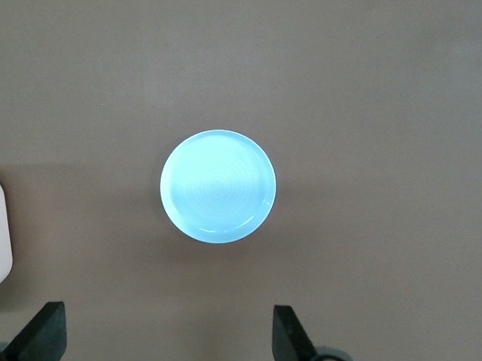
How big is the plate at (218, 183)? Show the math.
Actual span ≈ 18.6 cm
Edge pixels: (160, 186), (275, 186)
Span in the image = 275 − 160 = 115 px
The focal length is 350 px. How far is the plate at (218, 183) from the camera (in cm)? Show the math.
Depth = focal length × actual span / span in the image = 350 × 18.6 / 115 = 56.6 cm
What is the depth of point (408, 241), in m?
0.596
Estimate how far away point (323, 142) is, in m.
0.570
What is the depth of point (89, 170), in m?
0.581
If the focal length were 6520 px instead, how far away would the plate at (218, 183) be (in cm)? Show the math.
Depth = focal length × actual span / span in the image = 6520 × 18.6 / 115 = 1054.5 cm
